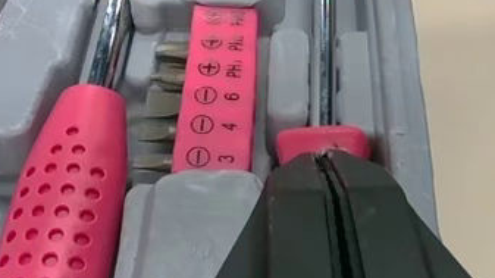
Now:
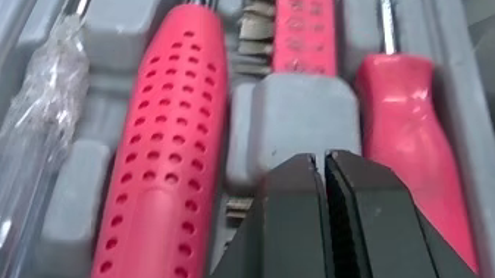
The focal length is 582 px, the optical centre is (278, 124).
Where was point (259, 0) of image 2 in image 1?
[170, 63]
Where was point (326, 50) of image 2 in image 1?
[240, 128]
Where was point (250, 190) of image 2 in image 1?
out of view
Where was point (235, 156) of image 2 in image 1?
out of view
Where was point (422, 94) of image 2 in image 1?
hidden
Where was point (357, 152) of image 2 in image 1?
hidden
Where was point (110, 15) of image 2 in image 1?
out of view
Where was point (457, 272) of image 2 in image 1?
on the gripper
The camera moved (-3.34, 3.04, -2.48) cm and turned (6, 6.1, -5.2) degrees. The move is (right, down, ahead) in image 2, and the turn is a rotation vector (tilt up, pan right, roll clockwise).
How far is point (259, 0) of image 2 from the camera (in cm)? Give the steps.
In image 1: (170, 63)
Lens distortion: small
With the camera's turn undone = (170, 63) rotated by (-6, -6.1, 5.2) degrees = (109, 111)
Parallax in x = 109 - 259 = -150 px
Pixels from centre = 109 - 278 = -169 px
Depth = (focal length * move right - pixels from centre * move ahead) / parallax = (582 * (-3.34) - (-169) * (-2.48)) / (-150) = (-1943.88 - 419.12) / (-150) = -2363 / (-150) = 15.8 cm
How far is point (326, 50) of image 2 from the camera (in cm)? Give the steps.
In image 1: (240, 128)
Lens distortion: small
With the camera's turn undone = (240, 128) rotated by (-6, -6.1, 5.2) degrees = (174, 183)
Parallax in x = 174 - 326 = -152 px
Pixels from centre = 174 - 278 = -104 px
Depth = (focal length * move right - pixels from centre * move ahead) / parallax = (582 * (-3.34) - (-104) * (-2.48)) / (-152) = (-1943.88 - 257.92) / (-152) = -2201.8 / (-152) = 14.5 cm
